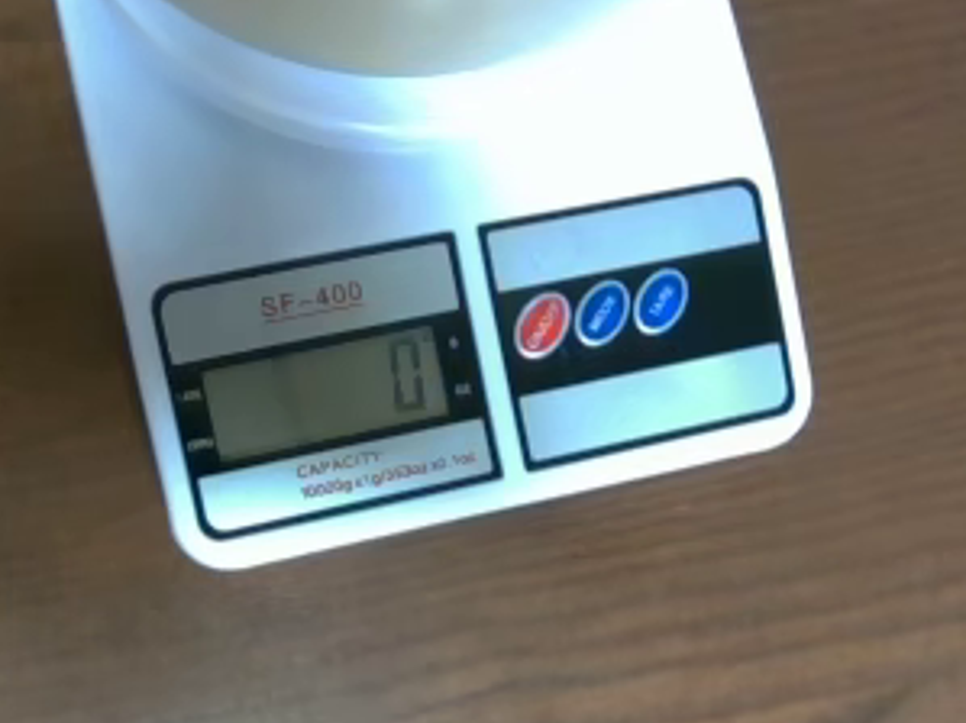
[request] For the display near x=311, y=395, is its width over 0.04 m? (Y/N)
[reply] N
[request] Roughly how long would you say the display near x=311, y=395 is? Answer in a sentence.
[reply] I'd put the display near x=311, y=395 at 0.05 m.
[request] Roughly how far is the display near x=311, y=395 from the scale near x=457, y=282 in the actual scene? Tell me briefly.
[reply] Estimated: 0.04 m.
